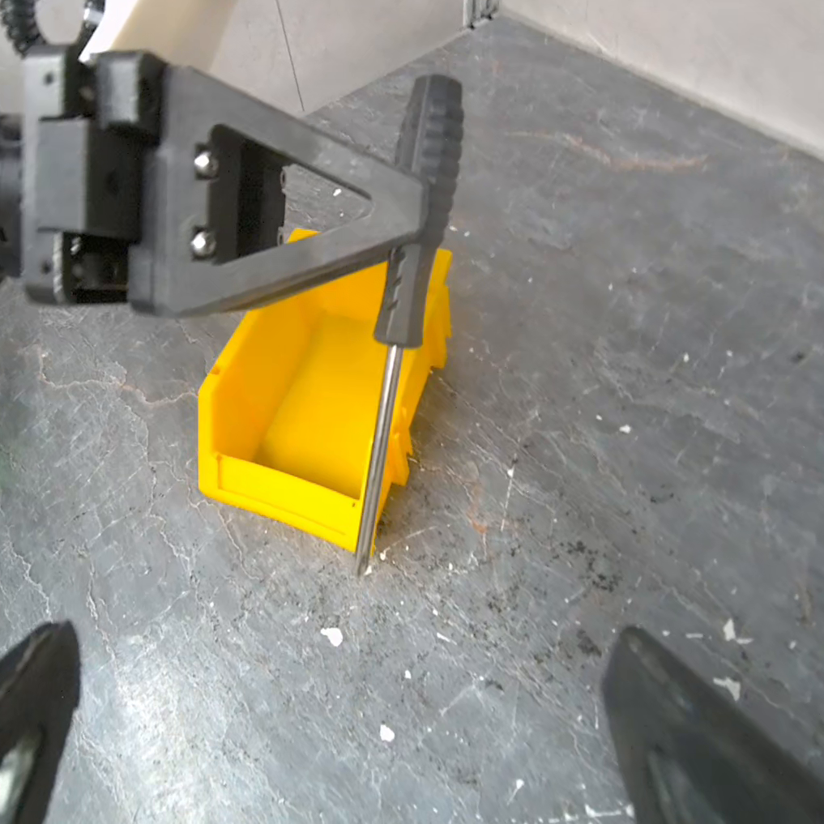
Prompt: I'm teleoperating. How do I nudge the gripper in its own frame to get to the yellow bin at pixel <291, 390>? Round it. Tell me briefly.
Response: Go 4 cm left, 13 cm down and 29 cm forward.

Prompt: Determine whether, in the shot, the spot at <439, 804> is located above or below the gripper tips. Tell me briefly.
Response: In the shot, the spot at <439, 804> is below the gripper tips.

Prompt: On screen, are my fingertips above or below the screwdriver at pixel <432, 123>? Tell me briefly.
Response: In the picture, the fingertips are below the screwdriver at pixel <432, 123>.

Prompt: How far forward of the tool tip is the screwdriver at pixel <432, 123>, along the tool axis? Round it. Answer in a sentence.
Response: Depth-wise, along the approach, the screwdriver at pixel <432, 123> lies in front of the fingers by 9 cm.

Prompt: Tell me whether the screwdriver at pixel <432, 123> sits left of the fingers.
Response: No

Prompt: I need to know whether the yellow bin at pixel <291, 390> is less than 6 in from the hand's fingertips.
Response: No

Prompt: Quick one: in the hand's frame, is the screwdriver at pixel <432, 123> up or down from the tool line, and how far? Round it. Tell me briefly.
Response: It's 7 cm up in the gripper's frame.

